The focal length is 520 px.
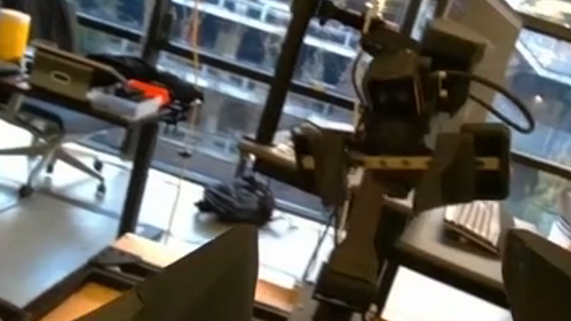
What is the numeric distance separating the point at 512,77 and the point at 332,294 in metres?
3.030

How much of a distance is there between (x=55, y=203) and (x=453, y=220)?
2.360 meters

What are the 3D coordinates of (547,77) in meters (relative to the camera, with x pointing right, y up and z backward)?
(1.727, 0.544, -3.251)

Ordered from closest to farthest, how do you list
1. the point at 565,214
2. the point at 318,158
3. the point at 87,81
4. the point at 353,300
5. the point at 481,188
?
the point at 481,188 < the point at 318,158 < the point at 353,300 < the point at 87,81 < the point at 565,214

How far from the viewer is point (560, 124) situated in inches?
129.67

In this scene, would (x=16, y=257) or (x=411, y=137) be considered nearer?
(x=411, y=137)

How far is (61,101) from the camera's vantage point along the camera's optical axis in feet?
6.626

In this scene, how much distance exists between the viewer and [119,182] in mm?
3346

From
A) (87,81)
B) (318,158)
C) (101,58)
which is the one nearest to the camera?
(318,158)

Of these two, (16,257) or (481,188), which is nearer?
(481,188)

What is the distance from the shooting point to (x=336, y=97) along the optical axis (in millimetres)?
3418

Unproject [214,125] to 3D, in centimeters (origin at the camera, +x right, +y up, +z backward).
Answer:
(-48.2, 24.0, -366.6)

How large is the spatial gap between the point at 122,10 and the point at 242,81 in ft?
3.108

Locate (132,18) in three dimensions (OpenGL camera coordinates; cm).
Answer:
(-102.9, 96.7, -363.6)

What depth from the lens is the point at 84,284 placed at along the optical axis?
784 millimetres

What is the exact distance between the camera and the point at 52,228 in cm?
266.3

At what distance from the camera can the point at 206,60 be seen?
3.601 m

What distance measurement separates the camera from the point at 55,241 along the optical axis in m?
2.557

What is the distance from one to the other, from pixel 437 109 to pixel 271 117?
0.851 m

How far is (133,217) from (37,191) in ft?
3.023

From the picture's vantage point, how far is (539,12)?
10.423 ft

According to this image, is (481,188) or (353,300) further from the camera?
(353,300)

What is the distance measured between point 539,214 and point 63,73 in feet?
9.878
